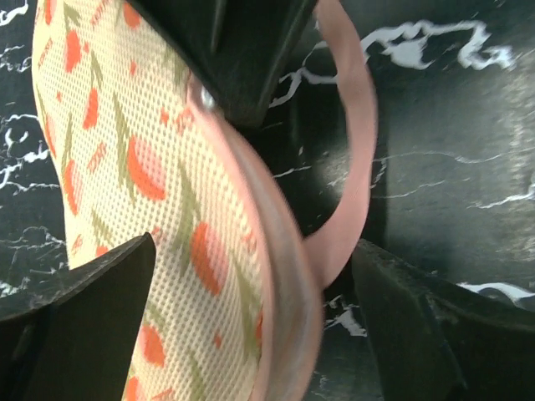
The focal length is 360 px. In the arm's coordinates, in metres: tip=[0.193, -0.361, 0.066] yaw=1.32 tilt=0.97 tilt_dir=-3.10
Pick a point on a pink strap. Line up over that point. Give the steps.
Pink strap: pixel (329, 244)
Where the gripper would land: (251, 249)
Error right in the picture ≈ 0.021 m
Error up in the picture ≈ -0.001 m
Picture right, in the arm's axes = (cos(yaw), sin(yaw)) = (cos(1.32), sin(1.32)) = (0.248, 0.969)
Picture up, in the arm's axes = (-sin(yaw), cos(yaw)) = (-0.969, 0.248)
Move = error right × picture right + error up × picture up = 0.021 × (0.248, 0.969) + (-0.001) × (-0.969, 0.248) = (0.006, 0.020) m
Target = tip + move = (0.193, -0.361) + (0.006, 0.020) = (0.199, -0.341) m
Length of the move = √(0.006² + 0.020²) = 0.021 m
Lined up to begin with (within 0.02 m)? 0.021 ≥ 0.02, so no
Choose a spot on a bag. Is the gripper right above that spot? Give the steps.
Bag: pixel (165, 175)
Where the gripper would land: (251, 249)
Error right in the picture ≈ -0.033 m
Error up in the picture ≈ 0.031 m
Picture right, in the arm's axes = (cos(yaw), sin(yaw)) = (cos(1.32), sin(1.32)) = (0.248, 0.969)
Picture up, in the arm's axes = (-sin(yaw), cos(yaw)) = (-0.969, 0.248)
Move = error right × picture right + error up × picture up = -0.033 × (0.248, 0.969) + 0.031 × (-0.969, 0.248) = (-0.038, -0.024) m
Target = tip + move = (0.193, -0.361) + (-0.038, -0.024) = (0.155, -0.385) m
Length of the move = √((-0.038)² + (-0.024)²) = 0.045 m
Lined up (within 0.02 m)? 0.045 ≥ 0.02, so no
